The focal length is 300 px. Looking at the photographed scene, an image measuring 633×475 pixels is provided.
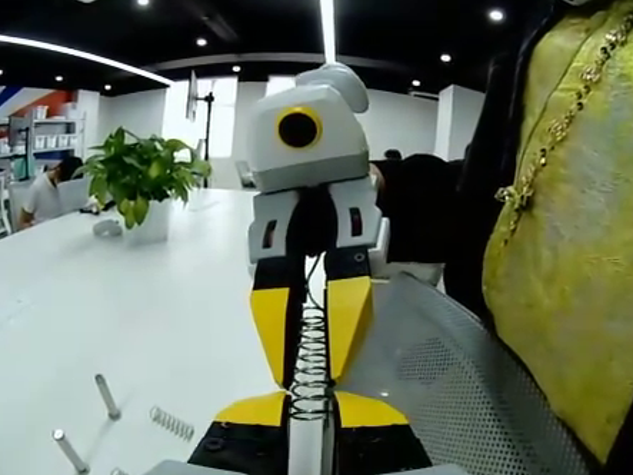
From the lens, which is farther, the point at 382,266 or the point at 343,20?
the point at 343,20

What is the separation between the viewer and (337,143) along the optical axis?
180 millimetres

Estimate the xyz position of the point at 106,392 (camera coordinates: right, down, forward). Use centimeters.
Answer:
(-21.3, 15.3, 22.1)

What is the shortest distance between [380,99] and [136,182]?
200.15 inches

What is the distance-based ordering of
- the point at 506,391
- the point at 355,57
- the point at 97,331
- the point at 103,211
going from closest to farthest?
the point at 506,391 → the point at 97,331 → the point at 103,211 → the point at 355,57

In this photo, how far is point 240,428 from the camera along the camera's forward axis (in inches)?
2.97

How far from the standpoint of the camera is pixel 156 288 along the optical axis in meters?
0.540

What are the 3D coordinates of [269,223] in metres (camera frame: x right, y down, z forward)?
(-0.029, -0.008, 0.185)

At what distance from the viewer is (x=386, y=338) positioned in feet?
0.966

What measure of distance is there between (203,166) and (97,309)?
549mm

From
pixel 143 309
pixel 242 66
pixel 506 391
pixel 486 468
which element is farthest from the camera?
pixel 242 66

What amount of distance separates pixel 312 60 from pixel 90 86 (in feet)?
15.637

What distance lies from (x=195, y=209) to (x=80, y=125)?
596.2 cm

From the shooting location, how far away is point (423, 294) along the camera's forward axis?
0.914 ft

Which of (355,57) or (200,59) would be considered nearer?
(355,57)

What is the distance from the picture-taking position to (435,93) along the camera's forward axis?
480.7 centimetres

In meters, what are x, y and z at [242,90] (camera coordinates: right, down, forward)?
(-1.416, -2.828, 5.219)

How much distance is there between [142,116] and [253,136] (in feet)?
22.223

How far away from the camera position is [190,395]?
29.4 centimetres

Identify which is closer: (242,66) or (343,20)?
(343,20)

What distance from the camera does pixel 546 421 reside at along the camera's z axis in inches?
4.04

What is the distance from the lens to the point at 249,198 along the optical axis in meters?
1.719
